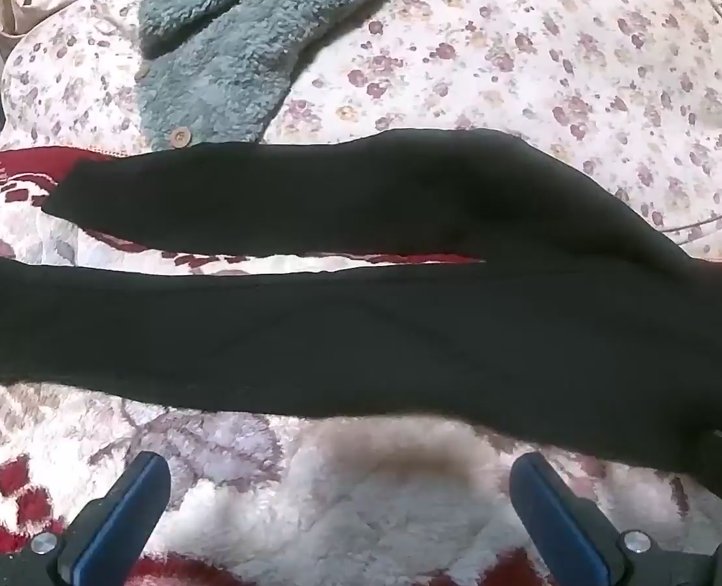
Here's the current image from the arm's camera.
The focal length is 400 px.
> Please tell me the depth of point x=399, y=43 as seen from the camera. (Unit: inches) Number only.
16.9
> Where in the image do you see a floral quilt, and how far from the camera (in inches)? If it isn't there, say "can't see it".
x=541, y=63, 16.5 inches
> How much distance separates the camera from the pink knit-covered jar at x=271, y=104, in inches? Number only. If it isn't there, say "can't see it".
can't see it
